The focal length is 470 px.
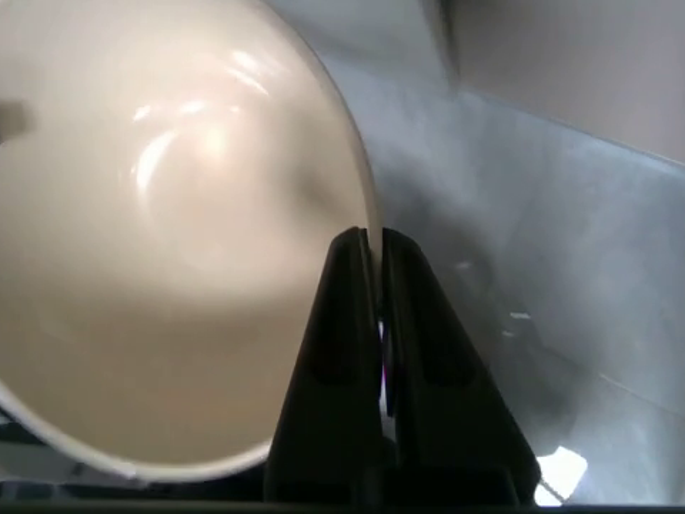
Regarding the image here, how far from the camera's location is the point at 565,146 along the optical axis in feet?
1.92

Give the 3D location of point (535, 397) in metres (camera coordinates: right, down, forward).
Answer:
(0.256, 0.186, 0.616)

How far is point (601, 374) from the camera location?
0.59m

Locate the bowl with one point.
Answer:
(141, 243)

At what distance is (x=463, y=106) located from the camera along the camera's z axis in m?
0.63

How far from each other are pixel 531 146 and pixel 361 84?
0.25m

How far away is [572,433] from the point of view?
603 millimetres

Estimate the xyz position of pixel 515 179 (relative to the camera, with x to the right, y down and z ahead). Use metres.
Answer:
(0.225, -0.101, 0.605)

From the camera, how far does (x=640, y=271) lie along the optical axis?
0.57m

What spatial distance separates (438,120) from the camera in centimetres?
63.0

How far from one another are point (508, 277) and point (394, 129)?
0.837 feet

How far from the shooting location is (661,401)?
57.1cm

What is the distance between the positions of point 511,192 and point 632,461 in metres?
0.37

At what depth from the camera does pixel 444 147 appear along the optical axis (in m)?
0.63

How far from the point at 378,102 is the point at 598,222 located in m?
0.33
